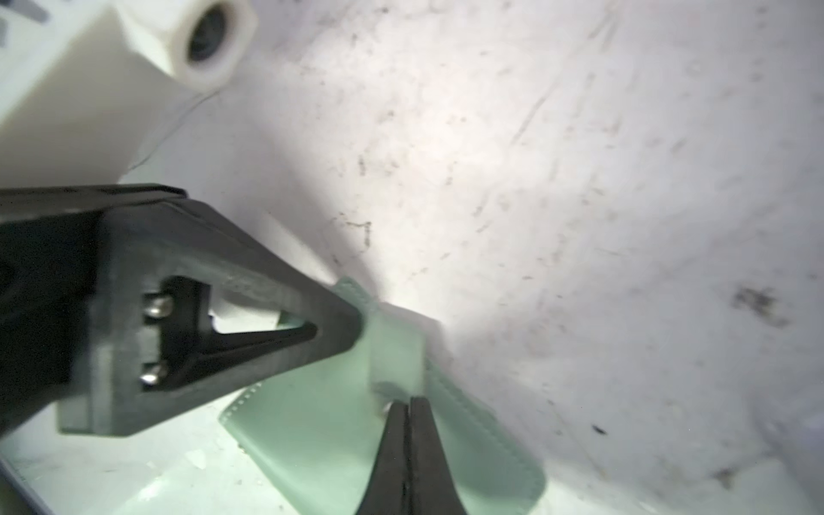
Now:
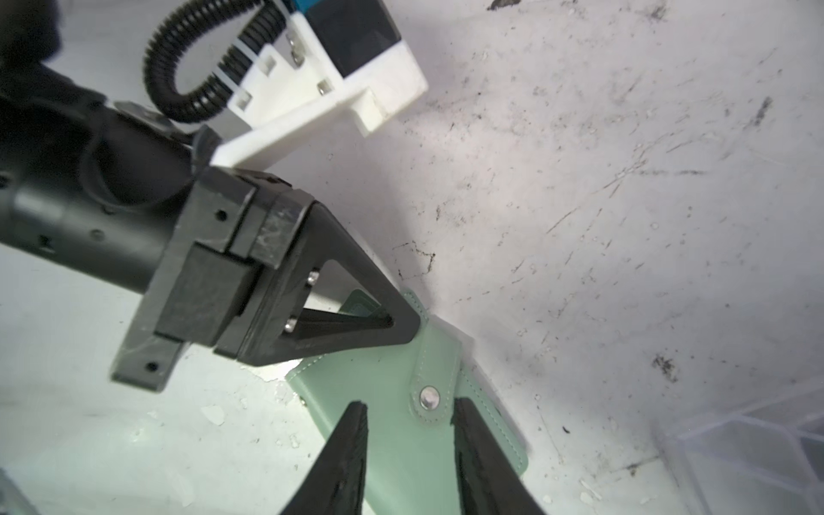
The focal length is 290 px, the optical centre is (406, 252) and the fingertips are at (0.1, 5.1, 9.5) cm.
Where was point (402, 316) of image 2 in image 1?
[327, 318]
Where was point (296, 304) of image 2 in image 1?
[144, 348]
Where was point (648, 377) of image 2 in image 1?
[729, 325]
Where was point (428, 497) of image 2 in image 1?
out of view
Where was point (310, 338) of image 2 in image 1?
[198, 380]
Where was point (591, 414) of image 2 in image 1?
[636, 401]
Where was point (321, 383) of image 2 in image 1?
[258, 423]
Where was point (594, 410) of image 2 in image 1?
[640, 394]
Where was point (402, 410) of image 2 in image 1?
[363, 436]
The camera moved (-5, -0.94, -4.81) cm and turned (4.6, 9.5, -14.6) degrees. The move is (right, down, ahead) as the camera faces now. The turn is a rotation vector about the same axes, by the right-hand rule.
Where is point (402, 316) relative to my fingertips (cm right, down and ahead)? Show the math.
Match in image 1: (327, 318)
Lens distortion: small
With the camera's turn undone = (327, 318) rotated by (-4.6, -9.5, 14.6) degrees = (252, 317)
Parallax in x = 252 - 402 = -150 px
Pixels from centre = 252 - 406 = -154 px
Depth = (focal length * move right - pixels from centre * move ahead) / parallax = (290 * (-5) - (-154) * (-4.81)) / (-150) = (-1450 - 740.74) / (-150) = -2190.74 / (-150) = 14.6 cm
Right of the camera: about -0.2 cm
Down from the camera: about 3.0 cm
From the fingertips = (right, down, depth) - fingertips = (-0.2, 3.0, 14.6) - (0.1, 5.1, 9.5) = (-0.3, -2.1, 5.1) cm
Between the fingers? no
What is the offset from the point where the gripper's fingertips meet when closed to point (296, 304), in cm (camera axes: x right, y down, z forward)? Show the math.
Match in image 1: (144, 348)
Lens distortion: small
With the camera's turn undone = (144, 348) rotated by (-4.6, -9.5, 14.6) degrees = (7, 304)
Parallax in x = 7 - 296 = -289 px
Pixels from centre = 7 - 406 = -399 px
Depth = (focal length * move right - pixels from centre * move ahead) / parallax = (290 * (-5) - (-399) * (-4.81)) / (-289) = (-1450 - 1919.19) / (-289) = -3369.19 / (-289) = 11.7 cm
Right of the camera = (x - centre x) * depth / focal length = (296 - 406) * 11.7 / 290 = -4.4 cm
Down from the camera = (y - centre y) * depth / focal length = (304 - 252) * 11.7 / 290 = 2.1 cm
From the fingertips = (right, down, depth) - fingertips = (-4.4, 2.1, 11.7) - (0.1, 5.1, 9.5) = (-4.5, -3.0, 2.2) cm
Between the fingers? no
